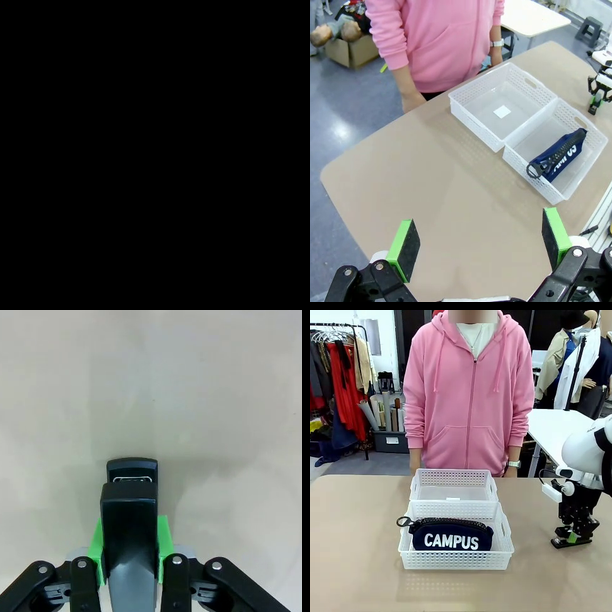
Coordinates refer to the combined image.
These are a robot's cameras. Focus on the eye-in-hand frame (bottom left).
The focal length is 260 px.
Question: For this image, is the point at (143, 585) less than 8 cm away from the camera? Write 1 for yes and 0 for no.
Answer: 0

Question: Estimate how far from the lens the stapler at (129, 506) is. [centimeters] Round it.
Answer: 11 cm.

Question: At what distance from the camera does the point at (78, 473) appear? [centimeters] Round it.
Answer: 17 cm.

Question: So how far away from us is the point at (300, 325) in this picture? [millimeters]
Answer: 145 mm.

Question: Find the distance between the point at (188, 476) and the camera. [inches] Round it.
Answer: 7 in.

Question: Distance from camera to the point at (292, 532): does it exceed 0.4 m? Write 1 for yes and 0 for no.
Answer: 0

